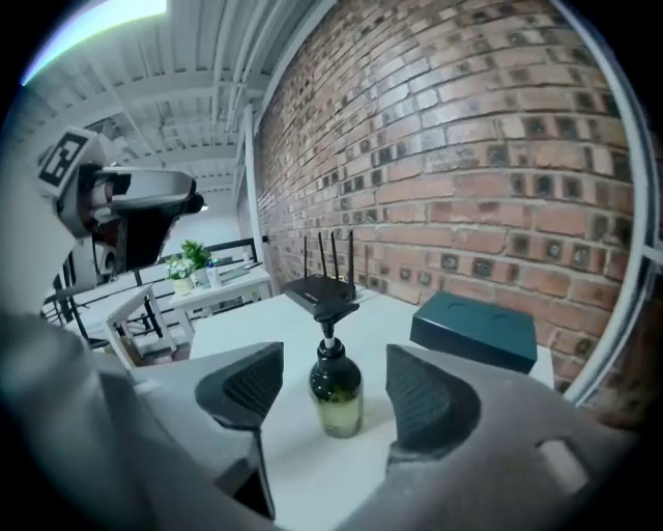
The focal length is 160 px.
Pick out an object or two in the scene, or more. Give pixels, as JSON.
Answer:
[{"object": "upright bottle", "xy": [337, 399]}]

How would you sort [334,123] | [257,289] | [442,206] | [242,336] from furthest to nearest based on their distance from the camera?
[257,289]
[334,123]
[242,336]
[442,206]

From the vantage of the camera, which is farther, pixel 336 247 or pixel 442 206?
pixel 336 247

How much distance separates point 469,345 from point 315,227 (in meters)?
0.782

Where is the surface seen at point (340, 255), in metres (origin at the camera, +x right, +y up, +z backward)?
(0.031, 0.056, -0.695)

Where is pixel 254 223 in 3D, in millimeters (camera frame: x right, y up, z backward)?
(-826, 467, -1506)

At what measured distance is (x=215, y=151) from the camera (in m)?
2.223

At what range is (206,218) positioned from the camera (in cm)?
444.6

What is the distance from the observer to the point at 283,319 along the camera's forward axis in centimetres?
44.1

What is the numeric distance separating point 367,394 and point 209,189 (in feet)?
20.278

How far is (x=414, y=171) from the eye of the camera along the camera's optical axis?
0.345m

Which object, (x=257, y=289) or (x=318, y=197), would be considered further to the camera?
(x=257, y=289)

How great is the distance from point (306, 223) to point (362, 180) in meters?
0.480

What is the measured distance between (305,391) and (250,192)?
5.735 ft

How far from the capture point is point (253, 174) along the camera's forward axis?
1371 millimetres

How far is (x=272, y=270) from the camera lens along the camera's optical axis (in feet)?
6.250

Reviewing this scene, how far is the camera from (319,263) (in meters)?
0.865

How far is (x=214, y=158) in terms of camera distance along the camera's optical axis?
2.250 meters
